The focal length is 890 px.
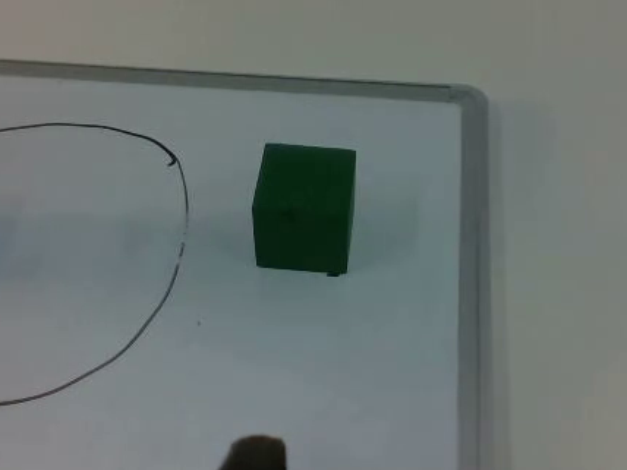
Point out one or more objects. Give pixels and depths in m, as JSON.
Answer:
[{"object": "green cube", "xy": [305, 208], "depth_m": 0.449}]

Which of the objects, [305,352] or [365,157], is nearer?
[305,352]

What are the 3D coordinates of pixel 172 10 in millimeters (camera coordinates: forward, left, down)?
(666, 104, -165)

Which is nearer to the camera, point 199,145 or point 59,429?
point 59,429

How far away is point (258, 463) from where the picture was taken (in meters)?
0.106

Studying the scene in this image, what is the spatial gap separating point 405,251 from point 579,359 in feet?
0.361

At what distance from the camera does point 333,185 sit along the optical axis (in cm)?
45.9

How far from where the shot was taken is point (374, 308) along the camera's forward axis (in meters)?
0.469

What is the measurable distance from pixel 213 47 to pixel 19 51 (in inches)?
5.28

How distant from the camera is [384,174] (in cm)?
53.9

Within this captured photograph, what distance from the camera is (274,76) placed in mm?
606

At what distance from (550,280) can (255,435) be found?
18.3cm

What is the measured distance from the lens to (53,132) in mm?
570

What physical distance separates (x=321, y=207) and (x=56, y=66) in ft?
0.867

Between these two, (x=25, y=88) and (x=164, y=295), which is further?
(x=25, y=88)

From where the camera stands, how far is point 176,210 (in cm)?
52.1

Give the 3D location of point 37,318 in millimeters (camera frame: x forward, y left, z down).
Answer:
(468, 144, 44)

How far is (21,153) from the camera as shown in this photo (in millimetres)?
557
